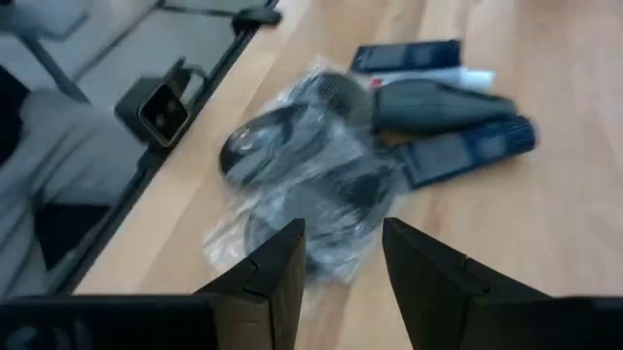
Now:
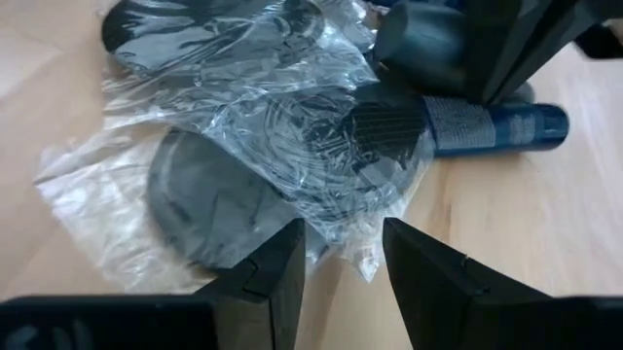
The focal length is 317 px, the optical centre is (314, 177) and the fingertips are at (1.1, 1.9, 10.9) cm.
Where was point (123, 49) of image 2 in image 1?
[230, 172]
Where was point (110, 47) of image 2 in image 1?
[225, 172]
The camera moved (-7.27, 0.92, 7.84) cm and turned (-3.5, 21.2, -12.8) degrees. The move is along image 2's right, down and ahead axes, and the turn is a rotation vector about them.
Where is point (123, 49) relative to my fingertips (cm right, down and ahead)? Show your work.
Match in image 1: (230, 172)
Lens distortion: small
Without the rotation = (230, 172) rotated by (3.5, -21.2, 12.8) degrees = (90, 113)
Disparity in y = 113 - 49 = 64 px
Pixels from centre = 113 - 177 = -64 px
Depth = (focal length * move down - pixels from centre * move ahead) / disparity = (317 * 0.92 - (-64) * 7.84) / 64 = (291.64 - (-501.76)) / 64 = 793.4 / 64 = 12.4 cm
Right of the camera: about -7.6 cm
Down from the camera: about -5.1 cm
Offset = (right, down, depth) - fingertips = (-7.6, -5.1, 12.4) - (1.1, 1.9, 10.9) = (-8.7, -7.0, 1.5) cm
Between the fingers? no
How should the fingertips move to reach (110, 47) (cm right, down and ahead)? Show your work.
Match in image 1: (225, 172)
Lens distortion: small
Without the rotation = (225, 172) rotated by (3.5, -21.2, 12.8) degrees = (83, 111)
Disparity in y = 111 - 47 = 64 px
Pixels from centre = 111 - 177 = -66 px
Depth = (focal length * move down - pixels from centre * move ahead) / disparity = (317 * 0.92 - (-66) * 7.84) / 64 = (291.64 - (-517.44)) / 64 = 809.08 / 64 = 12.6 cm
Right of the camera: about -8.2 cm
Down from the camera: about -5.3 cm
Offset = (right, down, depth) - fingertips = (-8.2, -5.3, 12.6) - (1.1, 1.9, 10.9) = (-9.3, -7.2, 1.7) cm
Between the fingers? no
